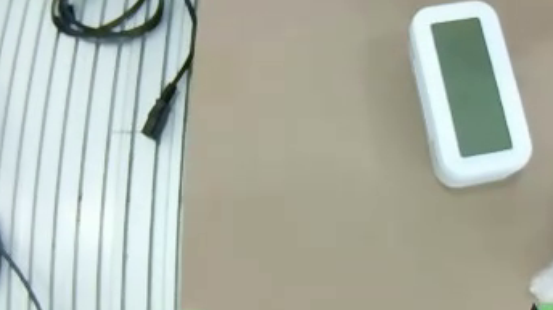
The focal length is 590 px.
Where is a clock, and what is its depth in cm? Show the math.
Position in the image: (468, 92)
Edges: (451, 3), (488, 182)
Span in pixels = √((488 − 451)² + (182 − 3)²) = 183 px
Physical span ≈ 14.1 cm
Distance = focal length × physical span / span in pixels = 590 × 14.1 / 183 = 45.5 cm
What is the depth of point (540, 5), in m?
0.49
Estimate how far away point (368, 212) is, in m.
0.45
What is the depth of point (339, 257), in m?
0.45
